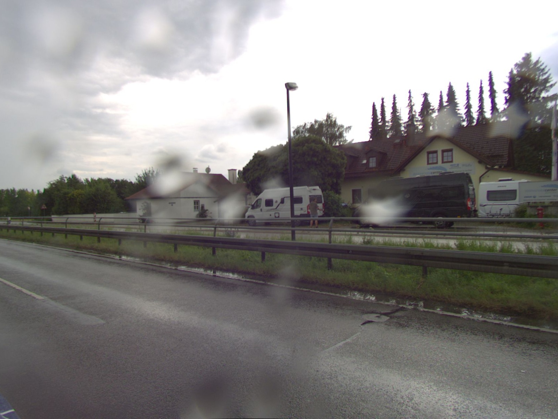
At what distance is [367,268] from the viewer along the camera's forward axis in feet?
26.2

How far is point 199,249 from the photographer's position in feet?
40.2

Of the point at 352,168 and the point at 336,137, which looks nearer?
the point at 352,168

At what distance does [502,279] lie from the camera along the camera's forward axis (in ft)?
21.1

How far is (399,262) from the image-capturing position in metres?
6.65

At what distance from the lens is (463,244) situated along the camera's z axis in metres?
8.83

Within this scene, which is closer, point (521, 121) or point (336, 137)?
point (521, 121)

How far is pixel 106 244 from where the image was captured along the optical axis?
50.9 feet

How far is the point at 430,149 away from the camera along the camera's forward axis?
30.8 metres

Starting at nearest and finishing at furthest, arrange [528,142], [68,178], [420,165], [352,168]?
[420,165]
[352,168]
[528,142]
[68,178]

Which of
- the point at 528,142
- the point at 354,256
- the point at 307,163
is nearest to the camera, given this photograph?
the point at 354,256

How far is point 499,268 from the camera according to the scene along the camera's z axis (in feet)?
18.8

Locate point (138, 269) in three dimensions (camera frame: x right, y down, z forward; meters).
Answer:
(-5.12, 2.11, 12.34)

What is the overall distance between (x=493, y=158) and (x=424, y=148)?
506cm

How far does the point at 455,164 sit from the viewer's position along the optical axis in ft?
97.4

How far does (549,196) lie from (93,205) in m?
42.9

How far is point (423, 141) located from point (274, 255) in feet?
96.0

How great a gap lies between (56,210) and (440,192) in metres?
47.2

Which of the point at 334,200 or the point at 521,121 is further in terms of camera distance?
the point at 521,121

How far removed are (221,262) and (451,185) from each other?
13465 mm

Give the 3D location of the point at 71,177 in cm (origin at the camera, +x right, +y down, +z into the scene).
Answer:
(-3830, -581, 6167)

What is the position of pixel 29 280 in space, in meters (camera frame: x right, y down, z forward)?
(-5.71, 1.57, 7.59)

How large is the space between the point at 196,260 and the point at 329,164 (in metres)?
19.6
